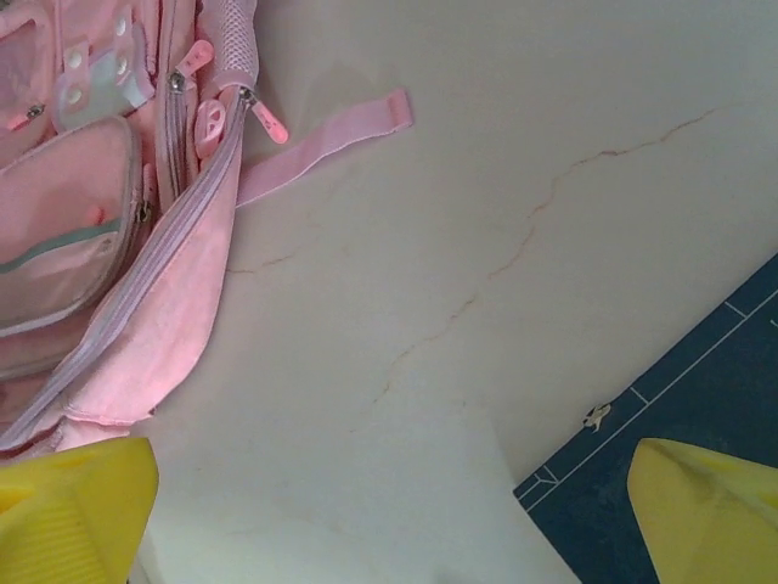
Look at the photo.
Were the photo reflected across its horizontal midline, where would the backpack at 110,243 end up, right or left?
left
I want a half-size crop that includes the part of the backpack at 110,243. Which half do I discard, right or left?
right
